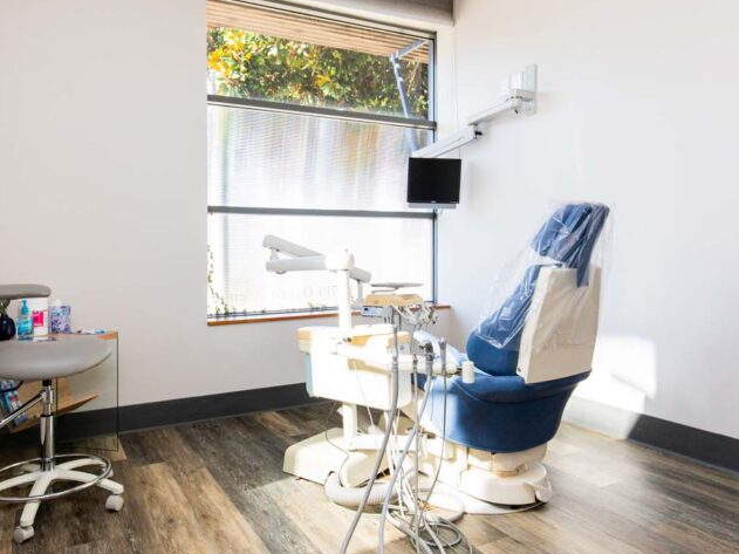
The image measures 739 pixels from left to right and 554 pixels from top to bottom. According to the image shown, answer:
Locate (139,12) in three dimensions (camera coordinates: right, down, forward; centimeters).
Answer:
(-129, -148, 340)

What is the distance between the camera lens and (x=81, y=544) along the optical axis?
6.70 ft

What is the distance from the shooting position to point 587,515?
2292 mm

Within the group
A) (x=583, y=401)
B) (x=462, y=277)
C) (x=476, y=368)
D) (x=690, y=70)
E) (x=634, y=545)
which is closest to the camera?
(x=634, y=545)

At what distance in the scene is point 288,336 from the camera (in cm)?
384

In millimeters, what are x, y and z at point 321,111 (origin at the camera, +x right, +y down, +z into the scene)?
(-323, -1100, 4075)

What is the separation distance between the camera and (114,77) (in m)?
3.33

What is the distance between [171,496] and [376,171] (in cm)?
264

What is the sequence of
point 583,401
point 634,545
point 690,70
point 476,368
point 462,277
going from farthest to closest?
point 462,277, point 583,401, point 690,70, point 476,368, point 634,545

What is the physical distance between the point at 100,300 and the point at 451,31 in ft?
10.0

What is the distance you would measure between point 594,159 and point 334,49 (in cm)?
191

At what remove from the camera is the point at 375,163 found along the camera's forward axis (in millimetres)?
4321

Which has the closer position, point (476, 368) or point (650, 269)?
point (476, 368)

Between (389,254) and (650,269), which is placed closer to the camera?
(650,269)

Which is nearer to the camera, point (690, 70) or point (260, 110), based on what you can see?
point (690, 70)

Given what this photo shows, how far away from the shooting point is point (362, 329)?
97.3 inches

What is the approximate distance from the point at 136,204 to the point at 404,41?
230cm

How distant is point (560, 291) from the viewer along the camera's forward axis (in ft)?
7.33

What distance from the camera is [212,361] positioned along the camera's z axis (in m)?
3.61

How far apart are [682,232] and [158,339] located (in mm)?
2817

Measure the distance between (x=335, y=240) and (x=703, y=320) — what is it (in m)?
2.25

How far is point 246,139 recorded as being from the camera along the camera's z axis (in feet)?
12.5

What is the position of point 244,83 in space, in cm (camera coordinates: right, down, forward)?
(-79, -121, 382)
